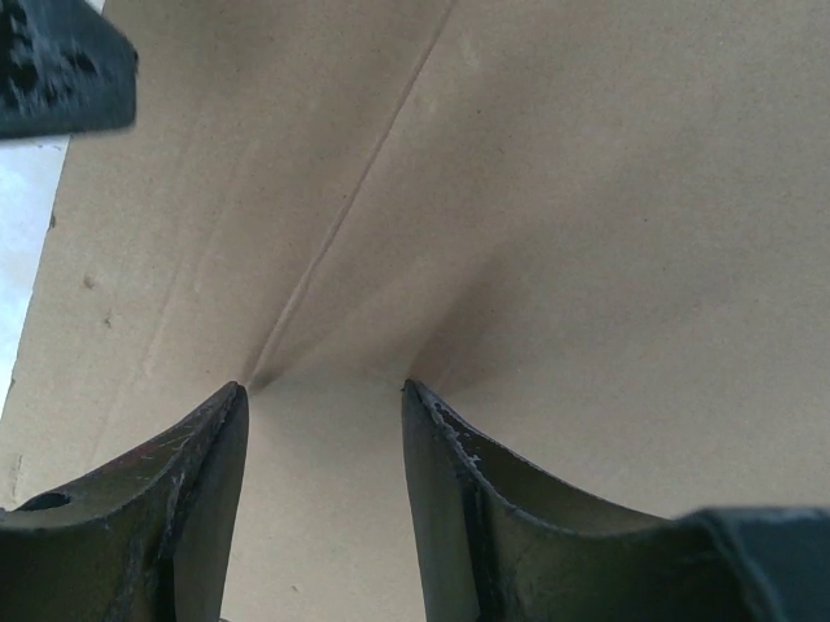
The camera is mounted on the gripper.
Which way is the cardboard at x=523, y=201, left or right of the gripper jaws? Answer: right
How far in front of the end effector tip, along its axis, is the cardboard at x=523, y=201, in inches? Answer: 0.7 in
